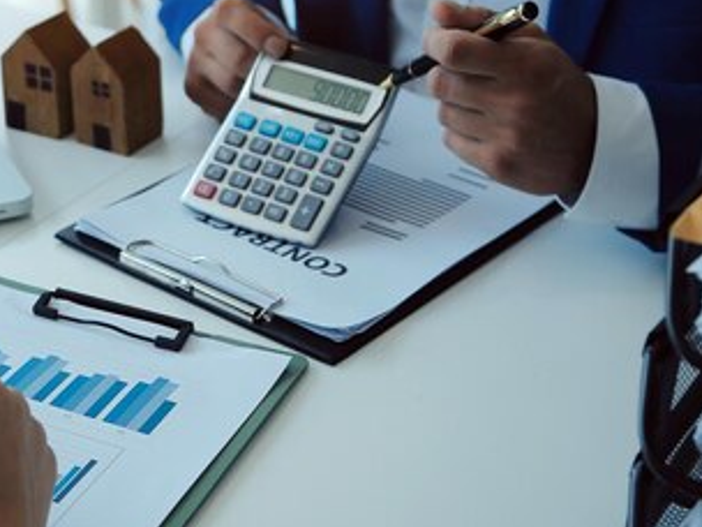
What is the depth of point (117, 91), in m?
1.177
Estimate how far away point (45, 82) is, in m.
1.192
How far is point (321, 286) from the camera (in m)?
0.972
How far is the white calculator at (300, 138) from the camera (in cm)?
107.1
